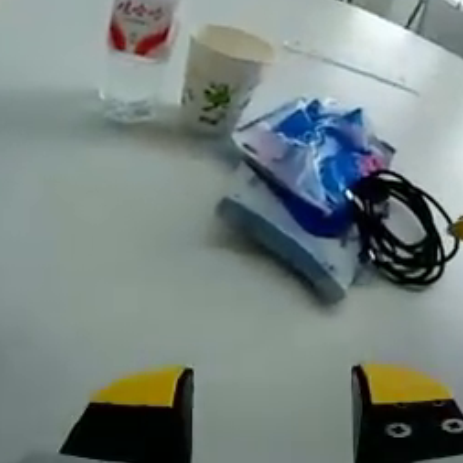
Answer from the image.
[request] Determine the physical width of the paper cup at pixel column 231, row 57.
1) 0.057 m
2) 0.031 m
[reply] 1
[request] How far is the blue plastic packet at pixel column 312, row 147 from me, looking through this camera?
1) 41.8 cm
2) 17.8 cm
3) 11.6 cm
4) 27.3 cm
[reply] 4
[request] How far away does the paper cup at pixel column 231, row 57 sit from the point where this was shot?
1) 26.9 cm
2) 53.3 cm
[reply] 1
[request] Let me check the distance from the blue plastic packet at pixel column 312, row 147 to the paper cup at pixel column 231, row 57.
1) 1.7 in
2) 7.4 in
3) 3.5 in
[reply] 3
